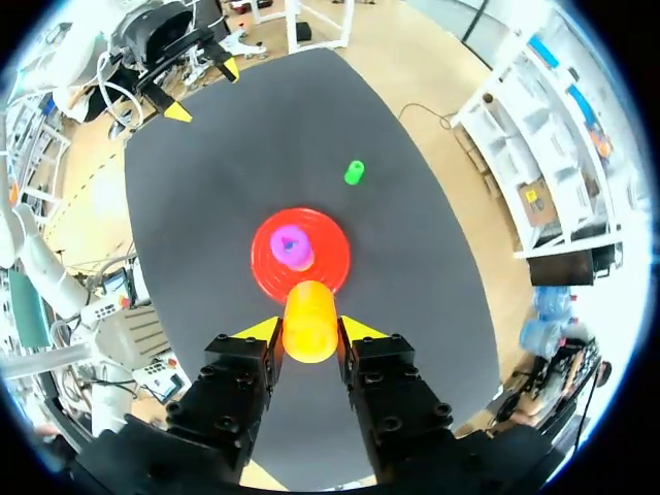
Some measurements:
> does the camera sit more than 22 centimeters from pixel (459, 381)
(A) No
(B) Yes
(B) Yes
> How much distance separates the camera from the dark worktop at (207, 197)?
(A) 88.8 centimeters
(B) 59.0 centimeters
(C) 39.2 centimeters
(C) 39.2 centimeters
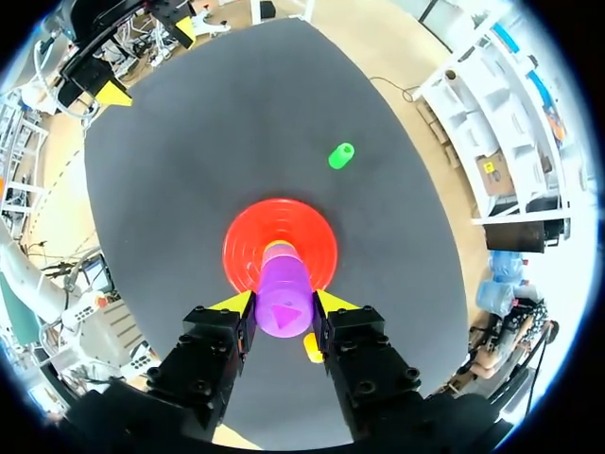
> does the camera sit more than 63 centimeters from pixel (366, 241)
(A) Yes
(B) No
(B) No
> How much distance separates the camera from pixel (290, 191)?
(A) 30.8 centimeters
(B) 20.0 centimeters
(A) 30.8 centimeters
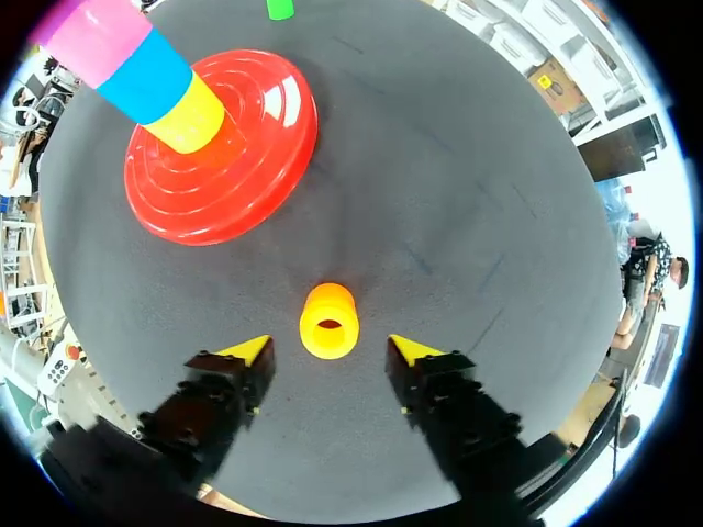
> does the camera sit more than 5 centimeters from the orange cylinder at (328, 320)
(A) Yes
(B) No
(A) Yes
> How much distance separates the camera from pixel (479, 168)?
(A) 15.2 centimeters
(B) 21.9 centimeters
(A) 15.2 centimeters
